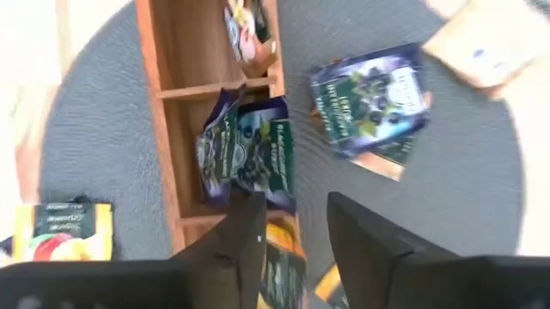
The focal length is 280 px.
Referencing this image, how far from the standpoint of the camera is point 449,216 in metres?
0.203

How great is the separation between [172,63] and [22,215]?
0.538 ft

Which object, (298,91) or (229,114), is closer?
(229,114)

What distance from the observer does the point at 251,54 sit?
0.517 feet

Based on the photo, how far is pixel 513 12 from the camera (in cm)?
18.2

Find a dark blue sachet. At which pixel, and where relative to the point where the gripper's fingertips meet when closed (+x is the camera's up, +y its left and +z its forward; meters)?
[247,154], offset (0.020, 0.026, 0.056)

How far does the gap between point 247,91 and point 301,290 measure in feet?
0.378

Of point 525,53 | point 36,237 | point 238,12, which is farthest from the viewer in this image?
point 36,237

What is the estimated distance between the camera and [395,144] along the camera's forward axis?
194 millimetres

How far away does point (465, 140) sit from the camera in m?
0.196

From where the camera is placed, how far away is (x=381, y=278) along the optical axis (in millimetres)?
66

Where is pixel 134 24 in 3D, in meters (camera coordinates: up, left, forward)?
(0.098, 0.103, 0.206)

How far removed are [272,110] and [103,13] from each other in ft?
0.529

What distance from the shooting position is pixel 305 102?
0.202m

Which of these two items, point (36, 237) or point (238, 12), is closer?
point (238, 12)

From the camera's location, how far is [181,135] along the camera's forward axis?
7.46 inches

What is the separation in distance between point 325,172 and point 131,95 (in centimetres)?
15.9

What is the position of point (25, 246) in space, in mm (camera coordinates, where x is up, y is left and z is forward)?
(-68, 186, 207)
